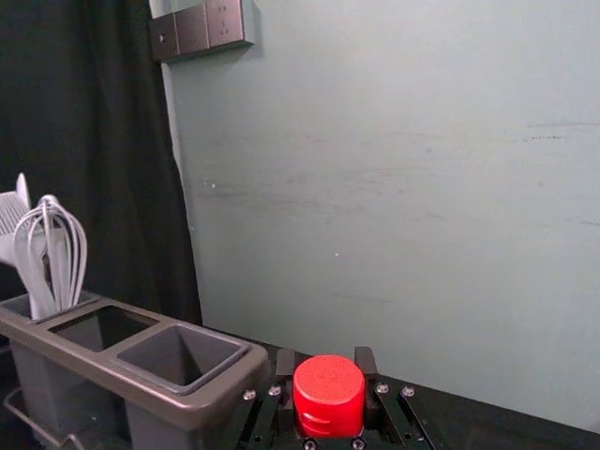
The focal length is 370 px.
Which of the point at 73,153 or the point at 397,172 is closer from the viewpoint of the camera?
the point at 397,172

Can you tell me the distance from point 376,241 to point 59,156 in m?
0.69

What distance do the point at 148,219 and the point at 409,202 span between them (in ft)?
2.06

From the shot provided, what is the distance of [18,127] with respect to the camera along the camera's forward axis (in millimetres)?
730

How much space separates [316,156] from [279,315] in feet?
1.29

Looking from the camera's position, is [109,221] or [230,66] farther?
[109,221]

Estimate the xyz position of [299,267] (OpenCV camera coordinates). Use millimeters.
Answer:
(1, 94, 832)

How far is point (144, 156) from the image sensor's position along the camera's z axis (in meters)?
0.88

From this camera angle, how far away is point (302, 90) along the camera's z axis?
73.2 cm

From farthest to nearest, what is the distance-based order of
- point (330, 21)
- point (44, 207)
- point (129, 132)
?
point (129, 132)
point (330, 21)
point (44, 207)

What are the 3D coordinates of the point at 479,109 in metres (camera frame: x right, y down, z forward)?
(0.290, -0.188, 0.589)

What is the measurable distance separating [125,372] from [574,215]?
637 millimetres

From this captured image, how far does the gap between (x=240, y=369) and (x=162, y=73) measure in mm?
868

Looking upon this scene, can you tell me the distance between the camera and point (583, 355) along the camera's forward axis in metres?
0.60

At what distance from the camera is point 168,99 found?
35.30 inches

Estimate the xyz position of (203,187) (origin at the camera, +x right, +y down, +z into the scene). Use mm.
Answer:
(-237, -94, 919)

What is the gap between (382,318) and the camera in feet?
2.49

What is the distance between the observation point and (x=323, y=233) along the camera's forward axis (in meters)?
0.78

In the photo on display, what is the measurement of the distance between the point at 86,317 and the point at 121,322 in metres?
0.02

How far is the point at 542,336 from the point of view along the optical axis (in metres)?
0.62

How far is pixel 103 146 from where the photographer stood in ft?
2.74

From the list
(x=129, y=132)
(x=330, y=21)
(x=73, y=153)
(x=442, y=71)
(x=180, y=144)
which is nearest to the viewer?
(x=442, y=71)

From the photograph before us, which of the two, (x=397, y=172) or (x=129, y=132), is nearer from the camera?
(x=397, y=172)
